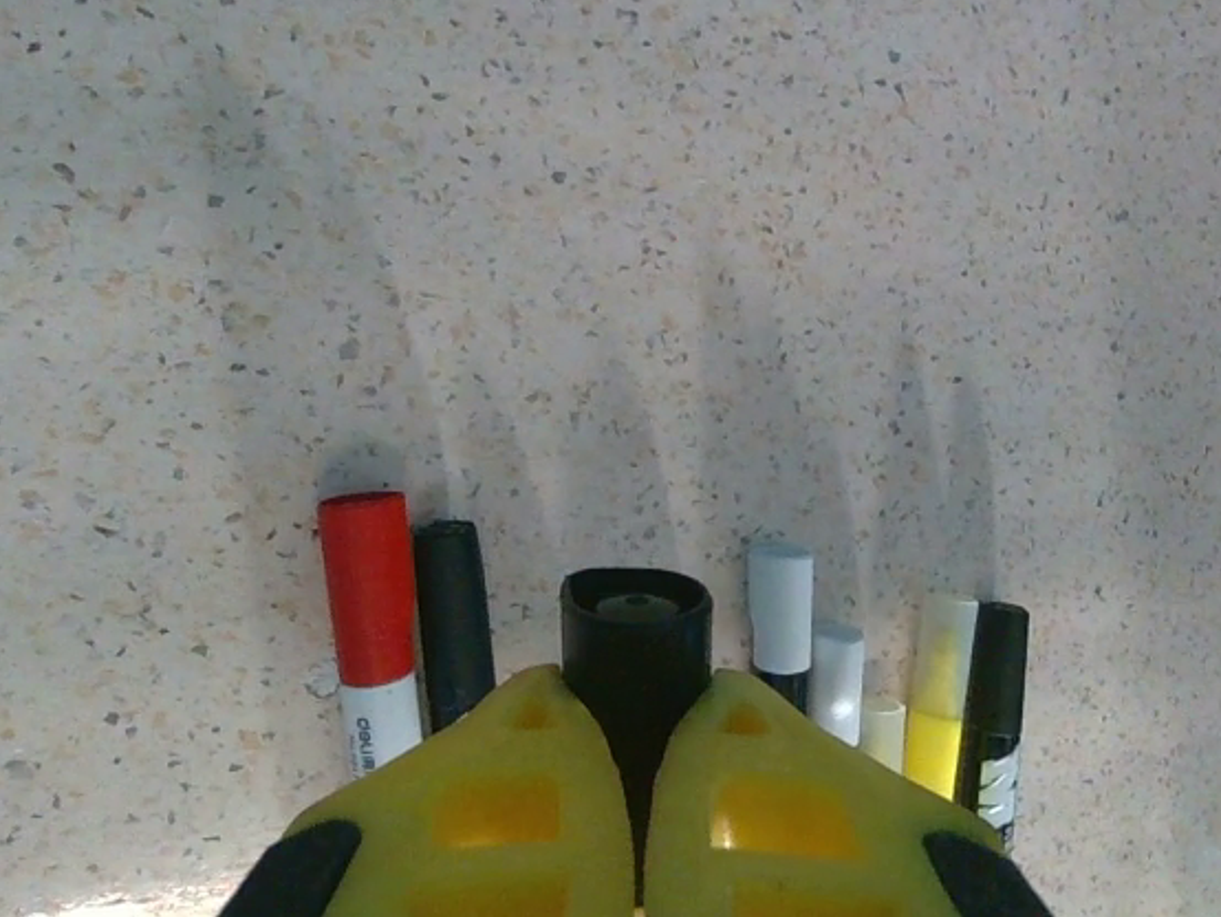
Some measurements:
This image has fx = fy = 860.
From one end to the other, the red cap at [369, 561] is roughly 1.5 inches.
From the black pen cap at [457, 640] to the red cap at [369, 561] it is 1.1 inches.
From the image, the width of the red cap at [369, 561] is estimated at 0.7 inches.
